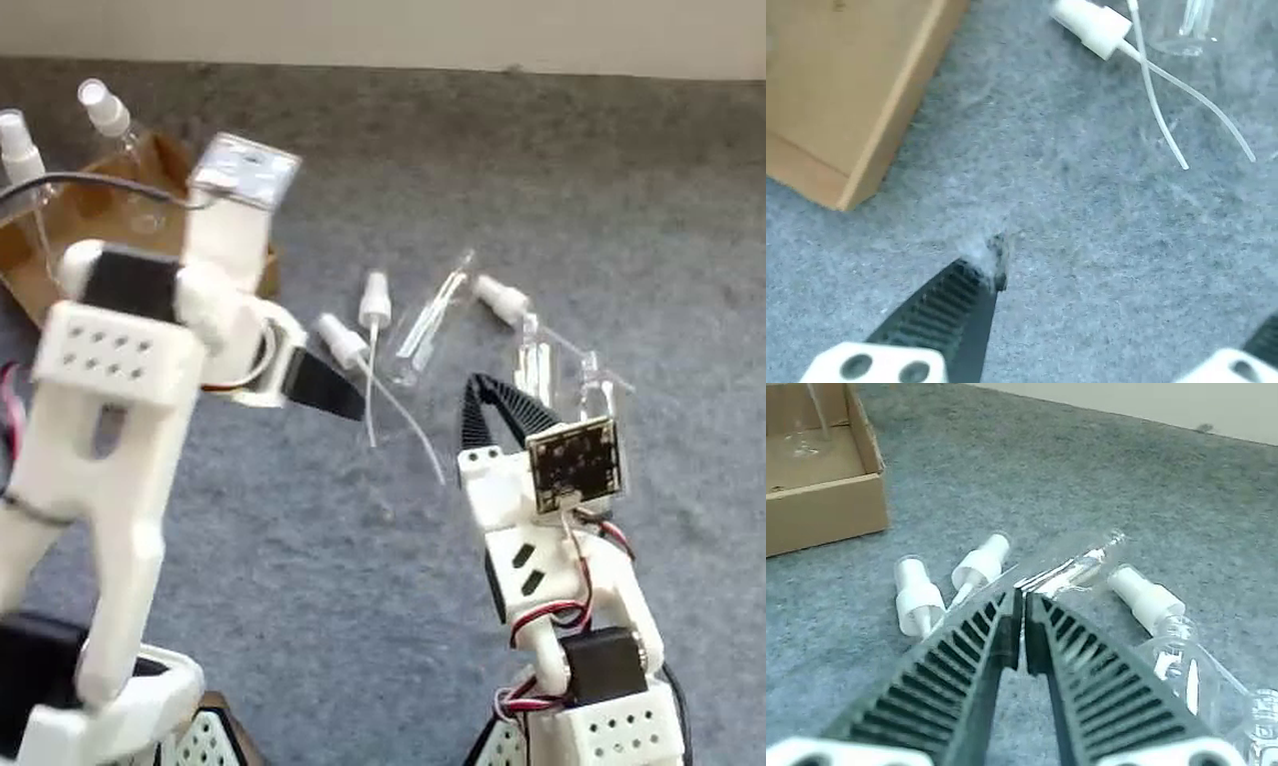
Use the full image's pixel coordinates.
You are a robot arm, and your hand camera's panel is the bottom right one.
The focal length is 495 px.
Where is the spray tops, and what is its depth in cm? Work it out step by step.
Location: (915, 596)
Edge pixels: (896, 598), (941, 597)
Apparent span = sqrt((941 - 896)**2 + (598 - 597)**2) = 45 px
True span ~ 2.2 cm
Depth = focal length * true span / apparent span = 495 * 2.2 / 45 = 24.2 cm
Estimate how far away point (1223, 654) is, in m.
0.256
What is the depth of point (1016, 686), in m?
0.232
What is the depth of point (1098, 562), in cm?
30.3
